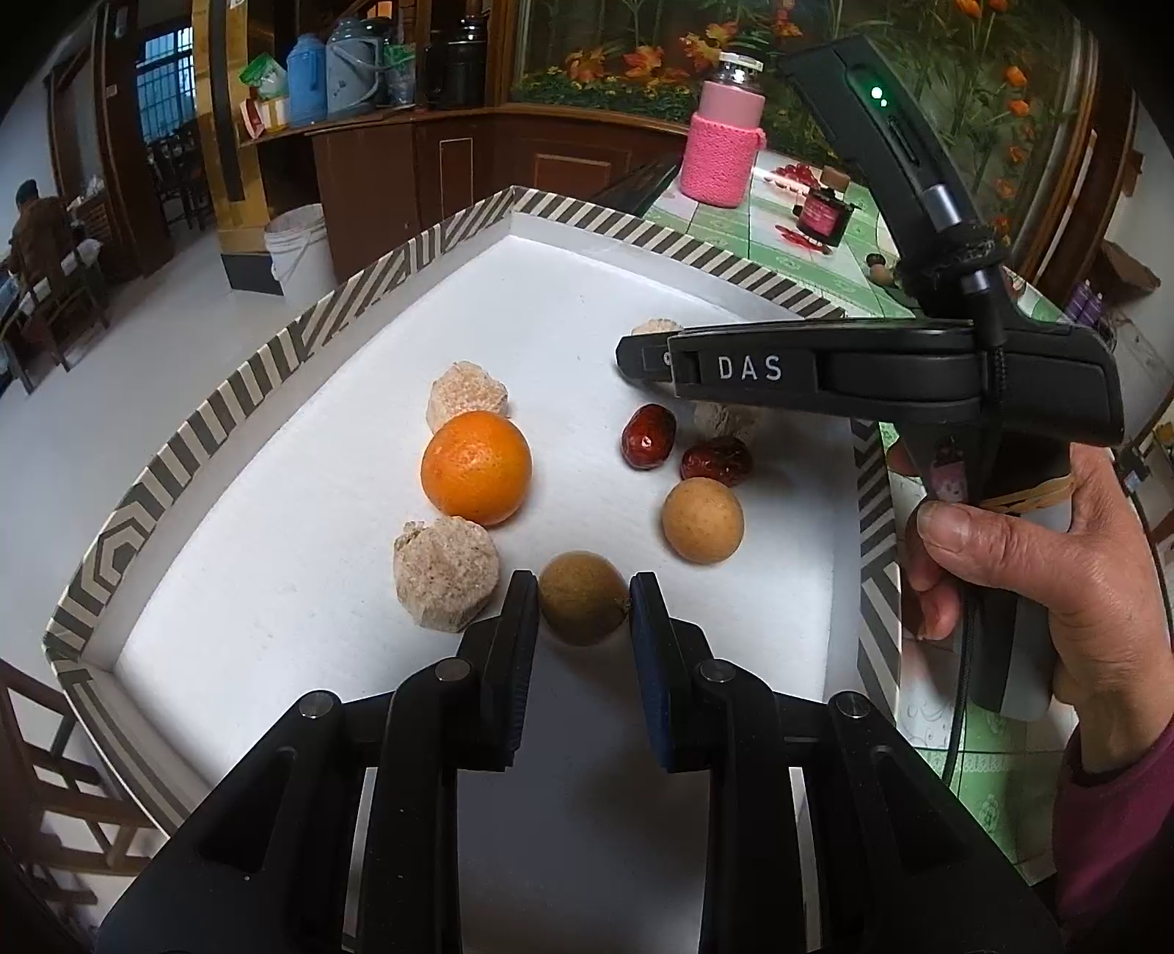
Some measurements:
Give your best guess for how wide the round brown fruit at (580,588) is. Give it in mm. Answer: 23mm
